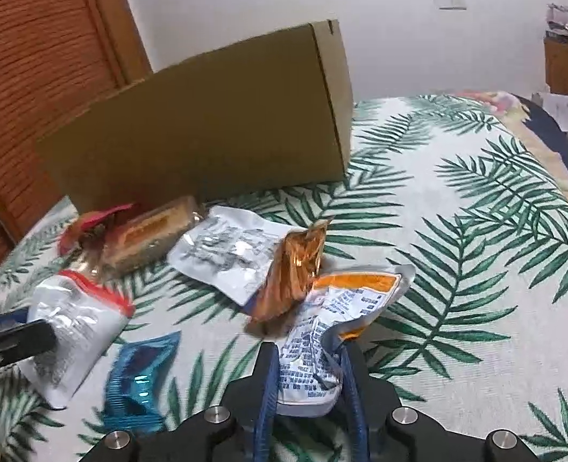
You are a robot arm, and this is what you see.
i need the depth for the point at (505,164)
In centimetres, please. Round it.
22 cm.

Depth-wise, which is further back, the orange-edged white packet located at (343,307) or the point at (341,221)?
The point at (341,221).

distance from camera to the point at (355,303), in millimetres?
126 mm.

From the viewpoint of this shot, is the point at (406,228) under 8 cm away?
No.

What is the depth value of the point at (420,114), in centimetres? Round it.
34 cm.

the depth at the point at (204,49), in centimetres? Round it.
192 cm.

